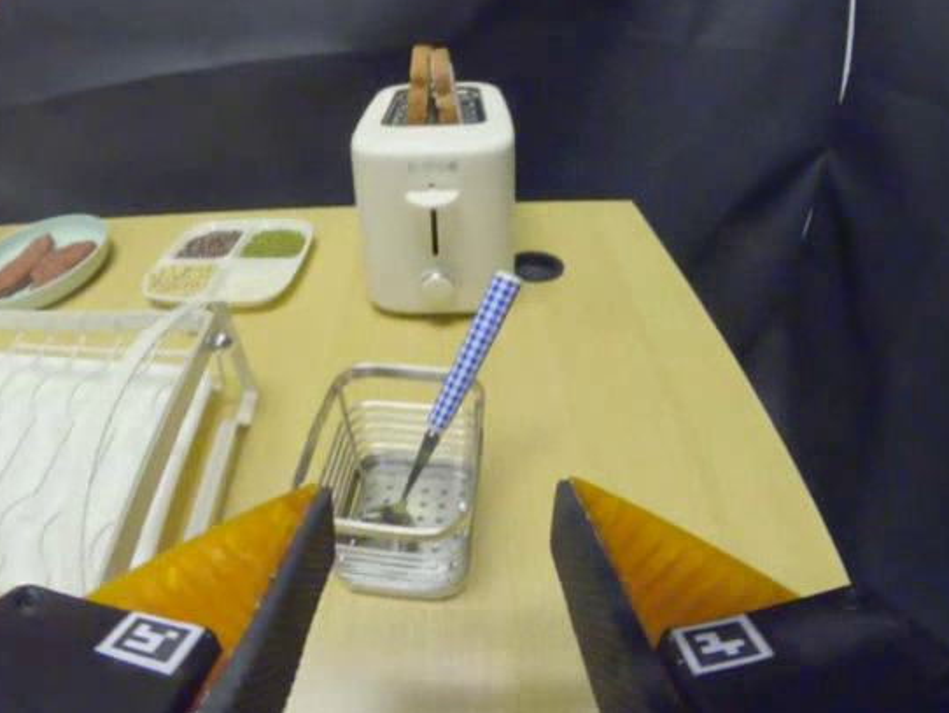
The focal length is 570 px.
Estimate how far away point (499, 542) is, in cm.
27.1
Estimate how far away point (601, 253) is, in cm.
55.9
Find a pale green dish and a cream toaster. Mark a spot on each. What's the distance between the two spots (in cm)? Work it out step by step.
Pale green dish: at (74, 226), depth ≈ 59.8 cm
Cream toaster: at (431, 169), depth ≈ 37.5 cm
Gap across the image ≈ 46.6 cm
Depth gap = 59.8 - 37.5 = 22.3 cm
Total distance = √(gap across the image² + depth gap²) = √(46.6² + 22.3²) = 51.7 cm
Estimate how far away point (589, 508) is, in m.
0.124
